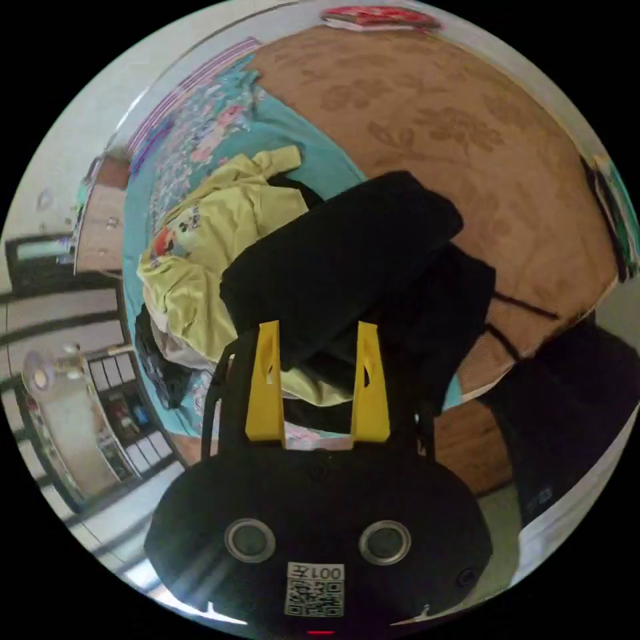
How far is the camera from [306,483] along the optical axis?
0.04 meters

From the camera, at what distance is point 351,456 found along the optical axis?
0.167ft
